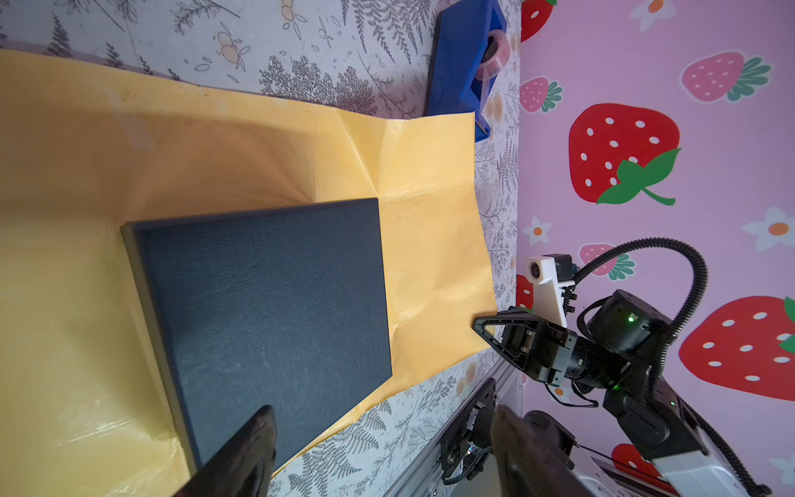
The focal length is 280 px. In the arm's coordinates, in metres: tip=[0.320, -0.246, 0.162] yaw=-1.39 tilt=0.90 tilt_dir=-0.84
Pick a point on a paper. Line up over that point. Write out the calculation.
Paper: pixel (120, 145)
Going straight down, the gripper lands at: (276, 360)
Gap right in the image ≈ -0.052 m
Gap up in the image ≈ 0.106 m
Image right, in the arm's axes = (cos(yaw), sin(yaw)) = (cos(-1.39), sin(-1.39)) = (0.180, -0.984)
Image up, in the arm's axes = (-sin(yaw), cos(yaw)) = (0.984, 0.180)
Move = gap right × image right + gap up × image up = -0.052 × (0.180, -0.984) + 0.106 × (0.984, 0.180) = (0.095, 0.070) m
Goal = tip + move = (0.320, -0.246) + (0.095, 0.070) = (0.415, -0.176) m
Length of the move = √(0.095² + 0.070²) = 0.118 m
Lined up to begin with (within 0.02 m)? 0.118 ≥ 0.02, so no
